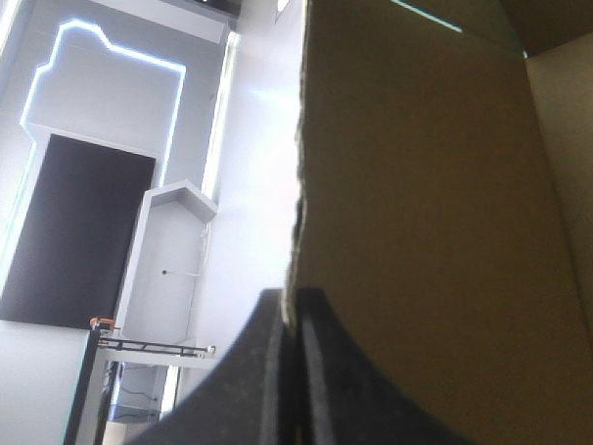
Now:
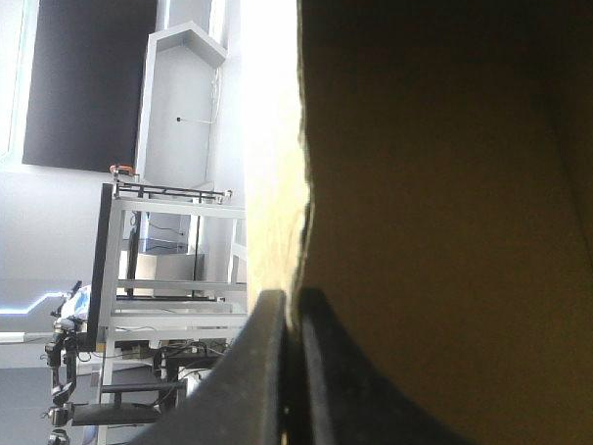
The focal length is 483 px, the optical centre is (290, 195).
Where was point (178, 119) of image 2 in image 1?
[164, 272]
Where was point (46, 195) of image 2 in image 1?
[15, 355]
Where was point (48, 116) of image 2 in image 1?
[31, 270]
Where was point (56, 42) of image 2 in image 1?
[51, 199]
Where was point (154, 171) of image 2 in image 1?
[134, 326]
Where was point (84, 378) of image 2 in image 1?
out of view
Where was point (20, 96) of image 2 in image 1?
[6, 250]
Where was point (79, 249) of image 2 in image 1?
[42, 417]
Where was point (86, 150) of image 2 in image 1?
[65, 305]
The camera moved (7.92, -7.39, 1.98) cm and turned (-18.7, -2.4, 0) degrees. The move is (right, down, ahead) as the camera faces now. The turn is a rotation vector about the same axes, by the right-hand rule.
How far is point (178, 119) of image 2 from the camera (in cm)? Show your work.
In image 1: (164, 272)
Lens distortion: small
With the camera's turn undone = (164, 272) rotated by (18.7, 2.4, 0) degrees = (185, 113)
Parallax in x = 185 − 178 = 7 px, too small to triangulate
Estimated depth ≈ 536.4 cm
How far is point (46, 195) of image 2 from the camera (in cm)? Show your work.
In image 1: (15, 355)
Lens distortion: small
With the camera's turn undone = (15, 355) rotated by (18.7, 2.4, 0) degrees = (54, 190)
Parallax in x = 54 − 46 = 8 px, too small to triangulate
Estimated depth ≈ 506.5 cm
